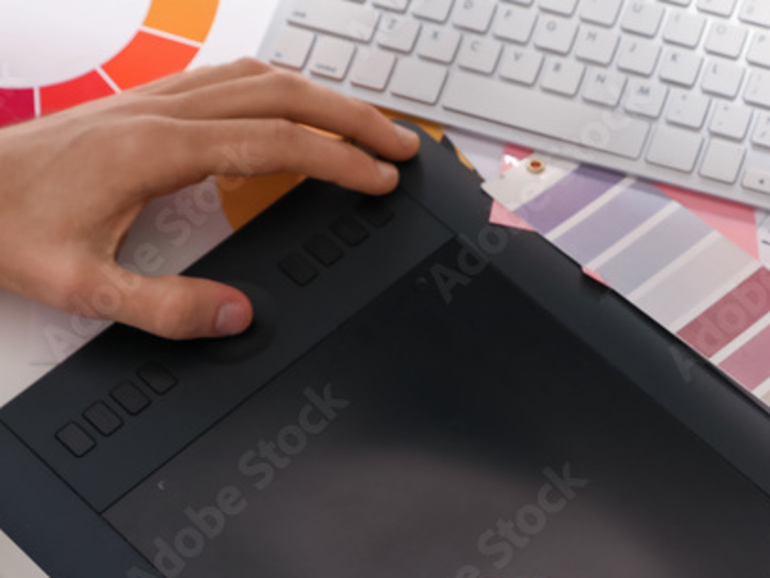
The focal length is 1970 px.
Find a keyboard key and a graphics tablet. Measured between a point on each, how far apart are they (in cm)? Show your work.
Keyboard key: pixel (545, 113), depth ≈ 84.2 cm
Graphics tablet: pixel (469, 488), depth ≈ 76.9 cm
Difference across the image ≈ 16.5 cm
Depth difference = 84.2 − 76.9 = 7.3 cm
Total distance = √(difference across the image² + depth difference²) = √(16.5² + 7.3²) = 18.0 cm
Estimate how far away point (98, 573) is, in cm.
75.9
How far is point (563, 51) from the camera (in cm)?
85.0
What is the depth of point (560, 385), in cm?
78.6
